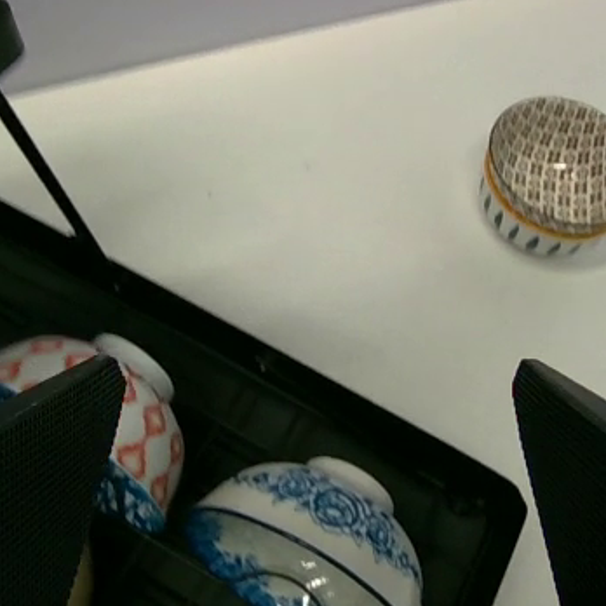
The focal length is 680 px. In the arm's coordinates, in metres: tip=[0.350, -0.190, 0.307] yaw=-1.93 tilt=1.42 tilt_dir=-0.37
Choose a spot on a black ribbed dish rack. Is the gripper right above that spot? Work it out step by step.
Black ribbed dish rack: at (476, 504)
Spot straight below the gripper: (286, 515)
Error right in the picture ≈ 0.110 m
Error up in the picture ≈ 0.035 m
Picture right, in the arm's axes = (cos(yaw), sin(yaw)) = (cos(-1.93), sin(-1.93)) = (-0.352, -0.936)
Picture up, in the arm's axes = (-sin(yaw), cos(yaw)) = (0.936, -0.352)
Move = error right × picture right + error up × picture up = 0.110 × (-0.352, -0.936) + 0.035 × (0.936, -0.352) = (-0.006, -0.115) m
Target = tip + move = (0.350, -0.190) + (-0.006, -0.115) = (0.344, -0.305) m
Length of the move = √((-0.006)² + (-0.115)²) = 0.115 m
Lined up (within 0.02 m)? 0.115 ≥ 0.02, so no
